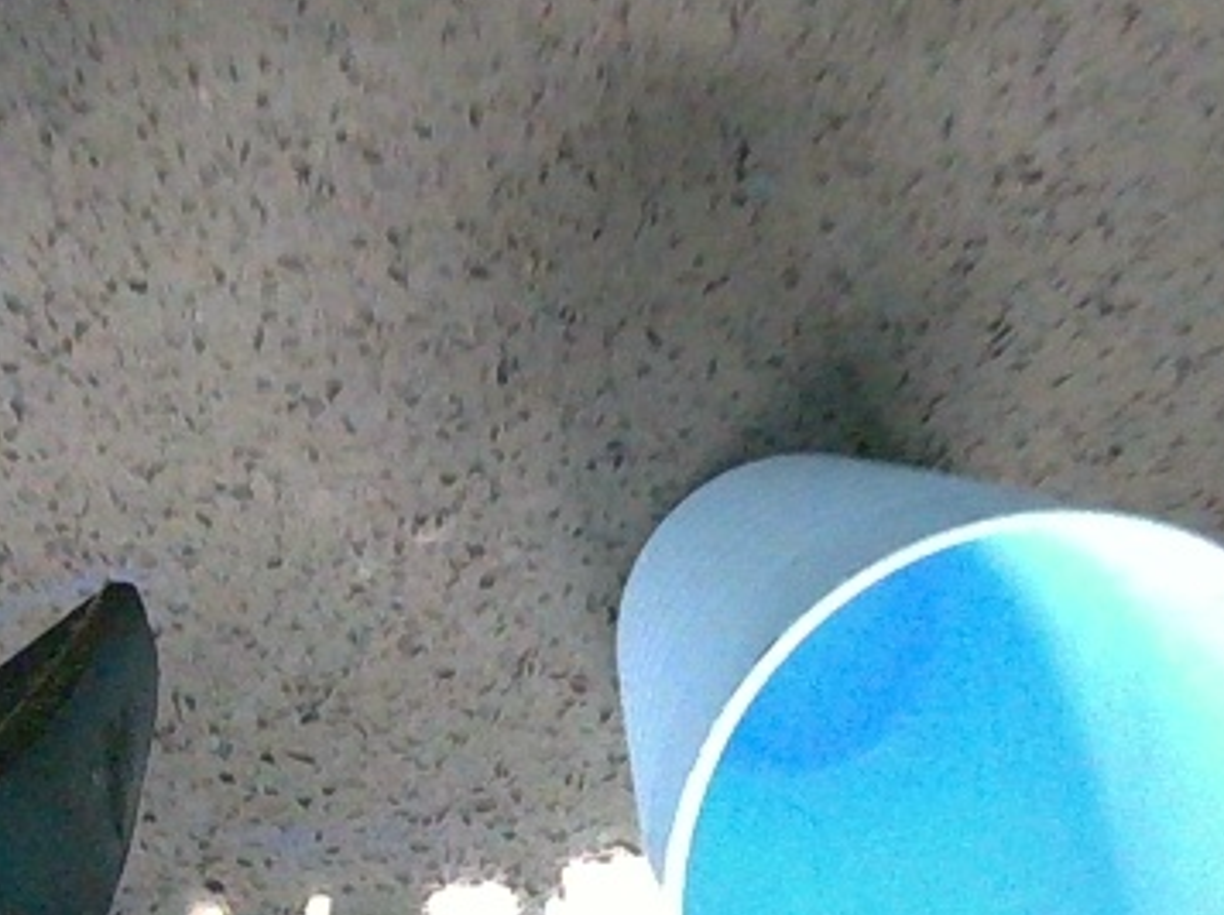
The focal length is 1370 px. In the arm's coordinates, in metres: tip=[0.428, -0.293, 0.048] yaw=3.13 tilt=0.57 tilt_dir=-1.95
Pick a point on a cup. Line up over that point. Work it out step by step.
Cup: at (989, 909)
Going straight down, the gripper lands at: (449, 495)
Error right in the image ≈ 0.063 m
Error up in the image ≈ -0.048 m
Image right, in the arm's axes = (cos(yaw), sin(yaw)) = (cos(3.13), sin(3.13)) = (-1.000, 0.012)
Image up, in the arm's axes = (-sin(yaw), cos(yaw)) = (-0.012, -1.000)
Move = error right * image right + error up * image up = 0.063 * (-1.000, 0.012) + (-0.048) * (-0.012, -1.000) = (-0.062, 0.049) m
Goal = tip + move = (0.428, -0.293) + (-0.062, 0.049) = (0.366, -0.244) m
Length of the move = sqrt((-0.062)^2 + 0.049^2) = 0.079 m
Lined up already (within 0.02 m)? 0.079 >= 0.02, so no
